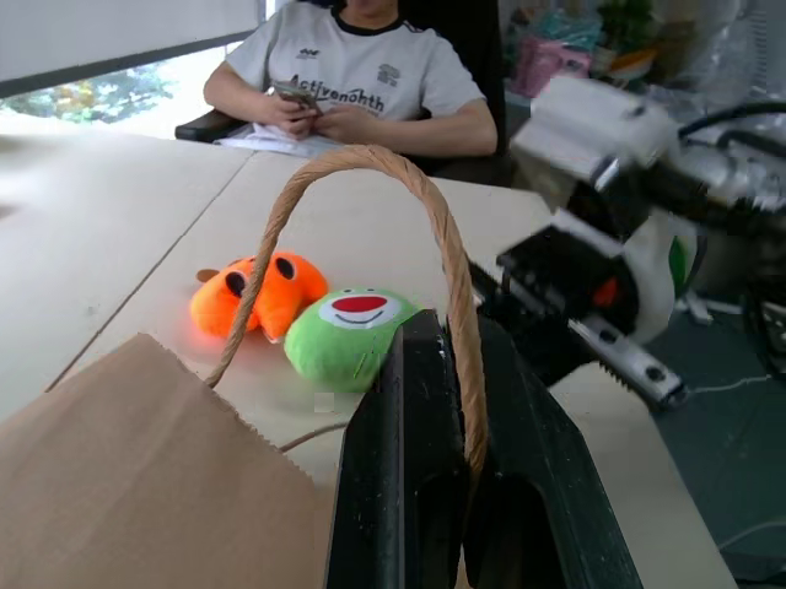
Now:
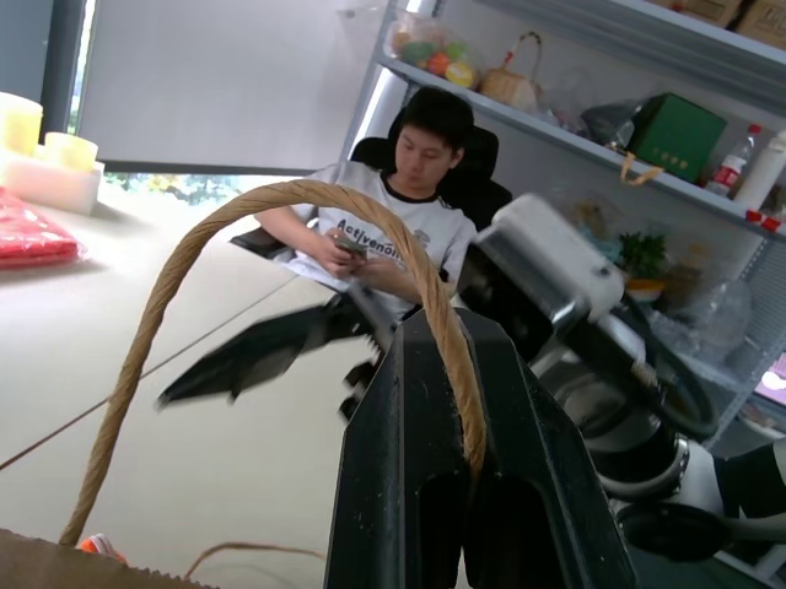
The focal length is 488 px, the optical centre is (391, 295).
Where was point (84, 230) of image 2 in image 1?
out of view
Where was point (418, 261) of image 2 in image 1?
moved
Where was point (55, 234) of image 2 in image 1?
out of view
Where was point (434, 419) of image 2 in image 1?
on the gripper
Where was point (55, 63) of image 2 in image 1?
out of view
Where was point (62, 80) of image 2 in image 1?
out of view
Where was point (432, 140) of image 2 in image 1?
out of view
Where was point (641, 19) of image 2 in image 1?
out of view
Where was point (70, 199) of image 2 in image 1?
out of view
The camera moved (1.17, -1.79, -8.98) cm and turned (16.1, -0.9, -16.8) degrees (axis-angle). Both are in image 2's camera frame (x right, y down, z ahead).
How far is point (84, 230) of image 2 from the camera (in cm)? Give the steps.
Match in image 1: out of view, so can't triangulate
Depth ≈ 64.9 cm
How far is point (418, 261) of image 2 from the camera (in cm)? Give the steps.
Match in image 1: it moved, so can't triangulate
Depth ≈ 7.6 cm
